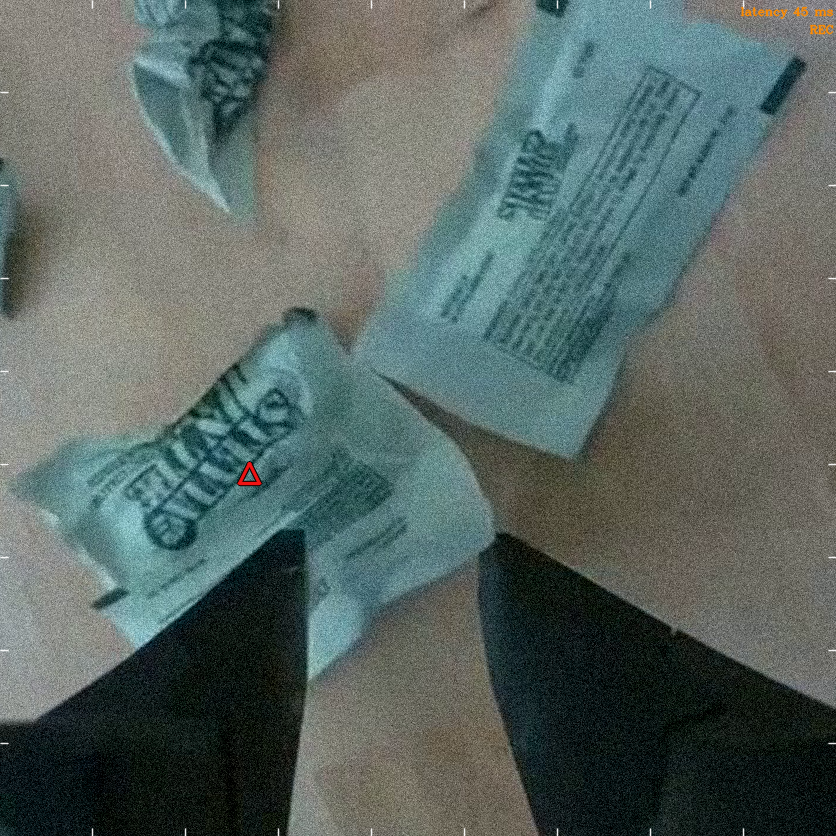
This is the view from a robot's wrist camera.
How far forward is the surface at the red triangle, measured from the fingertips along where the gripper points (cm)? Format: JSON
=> {"estimate_cm": 0.7}
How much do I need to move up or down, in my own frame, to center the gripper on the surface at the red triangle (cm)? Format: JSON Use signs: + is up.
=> {"up_cm": 1.1}
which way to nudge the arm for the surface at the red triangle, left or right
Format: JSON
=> {"estimate": "left"}
